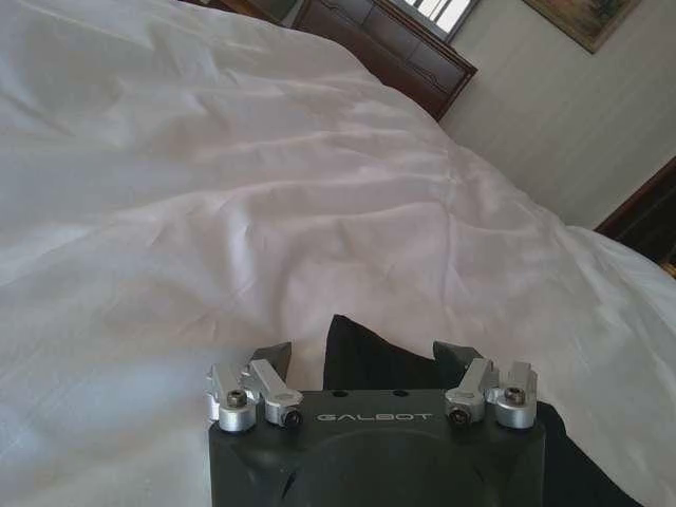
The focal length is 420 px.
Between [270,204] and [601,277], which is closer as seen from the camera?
[270,204]

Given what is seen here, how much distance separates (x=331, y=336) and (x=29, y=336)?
132 millimetres

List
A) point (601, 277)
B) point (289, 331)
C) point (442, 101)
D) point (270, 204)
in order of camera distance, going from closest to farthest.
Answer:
point (289, 331), point (270, 204), point (601, 277), point (442, 101)

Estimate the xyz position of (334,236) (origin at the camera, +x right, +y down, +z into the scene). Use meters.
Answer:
(-0.004, -0.018, 0.319)

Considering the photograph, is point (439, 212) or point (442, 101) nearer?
point (439, 212)

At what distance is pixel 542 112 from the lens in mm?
3029

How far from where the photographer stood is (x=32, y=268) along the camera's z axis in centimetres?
16.0

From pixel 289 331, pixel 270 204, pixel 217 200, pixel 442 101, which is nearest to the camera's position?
pixel 289 331

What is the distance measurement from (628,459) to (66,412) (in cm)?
39.8

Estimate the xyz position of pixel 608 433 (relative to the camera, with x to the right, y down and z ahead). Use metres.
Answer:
(0.227, 0.147, 0.348)

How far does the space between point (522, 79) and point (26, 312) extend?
341.5 centimetres

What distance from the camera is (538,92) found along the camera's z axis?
9.770ft

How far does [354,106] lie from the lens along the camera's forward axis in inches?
29.96

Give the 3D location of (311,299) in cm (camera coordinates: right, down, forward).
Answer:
(-1.7, 2.3, 24.1)

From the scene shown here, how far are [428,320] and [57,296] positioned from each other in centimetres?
22.9

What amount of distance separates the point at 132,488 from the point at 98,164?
177 mm

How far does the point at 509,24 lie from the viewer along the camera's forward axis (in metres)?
2.840

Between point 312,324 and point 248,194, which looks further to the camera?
point 248,194

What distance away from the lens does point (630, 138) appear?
2.992m

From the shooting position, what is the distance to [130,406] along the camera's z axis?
0.142 m

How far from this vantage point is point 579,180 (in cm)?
317.3

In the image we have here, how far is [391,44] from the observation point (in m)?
2.612

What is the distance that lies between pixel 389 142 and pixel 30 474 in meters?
0.641
